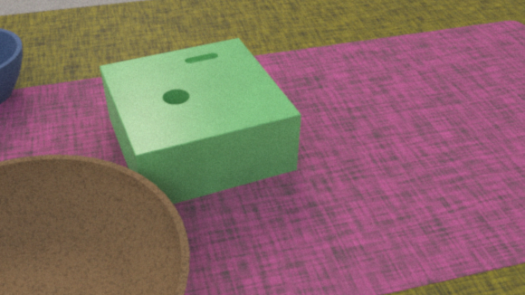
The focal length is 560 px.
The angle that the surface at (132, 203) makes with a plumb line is 37°.
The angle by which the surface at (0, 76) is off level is 76°.
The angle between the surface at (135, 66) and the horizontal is 0°.
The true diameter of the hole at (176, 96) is 1.8 centimetres.
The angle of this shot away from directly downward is 50°.
